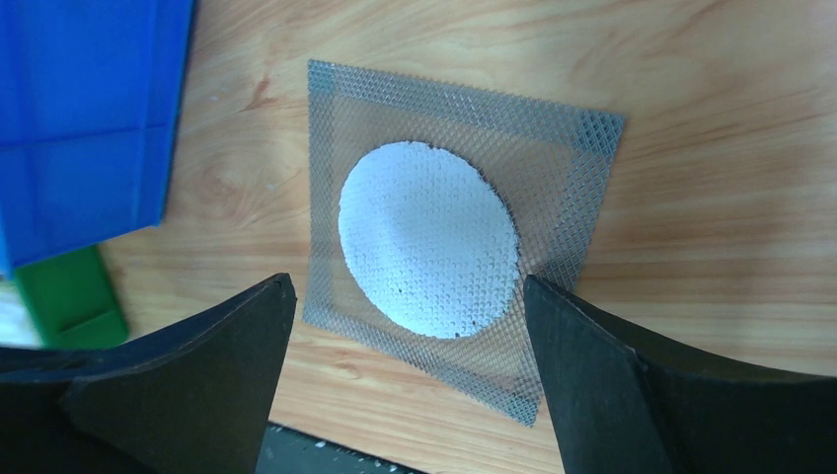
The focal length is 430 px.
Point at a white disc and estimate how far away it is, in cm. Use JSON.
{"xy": [428, 236], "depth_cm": 16.8}
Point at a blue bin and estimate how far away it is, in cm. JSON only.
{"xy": [91, 51], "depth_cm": 17.8}
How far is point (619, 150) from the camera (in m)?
0.122
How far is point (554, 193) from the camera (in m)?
0.136
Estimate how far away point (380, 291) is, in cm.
19.4
